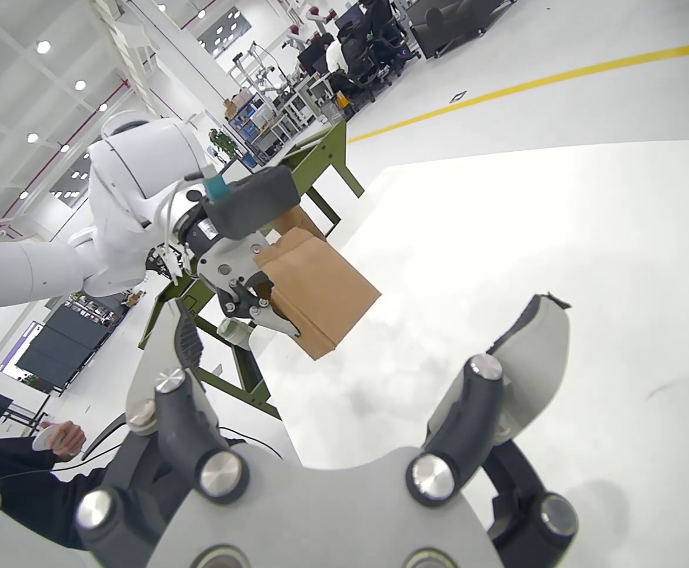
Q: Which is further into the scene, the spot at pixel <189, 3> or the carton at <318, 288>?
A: The spot at pixel <189, 3>.
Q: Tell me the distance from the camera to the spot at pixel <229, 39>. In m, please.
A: Approximately 5.22 m.
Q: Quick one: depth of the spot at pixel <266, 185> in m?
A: Approximately 0.20 m.
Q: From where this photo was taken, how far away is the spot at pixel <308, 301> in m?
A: Approximately 0.26 m.
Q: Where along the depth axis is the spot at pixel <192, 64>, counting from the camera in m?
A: Approximately 4.26 m.
